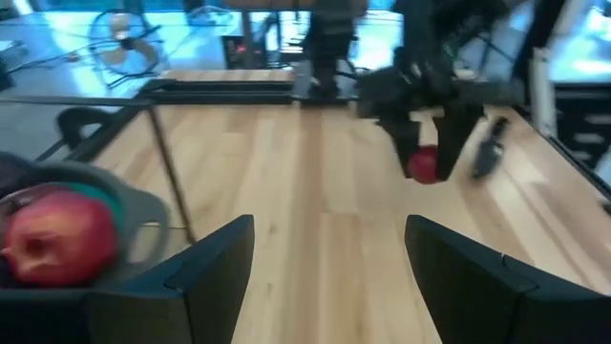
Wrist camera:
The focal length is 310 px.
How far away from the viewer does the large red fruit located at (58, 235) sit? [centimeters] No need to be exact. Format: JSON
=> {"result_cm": 15}
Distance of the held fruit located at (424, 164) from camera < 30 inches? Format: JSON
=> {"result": true}
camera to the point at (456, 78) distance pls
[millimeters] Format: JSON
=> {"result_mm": 304}
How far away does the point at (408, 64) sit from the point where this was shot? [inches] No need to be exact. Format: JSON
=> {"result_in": 12}
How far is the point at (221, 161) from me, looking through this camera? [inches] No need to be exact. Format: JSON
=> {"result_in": 18}
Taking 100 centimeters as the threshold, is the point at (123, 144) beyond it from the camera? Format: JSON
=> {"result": false}
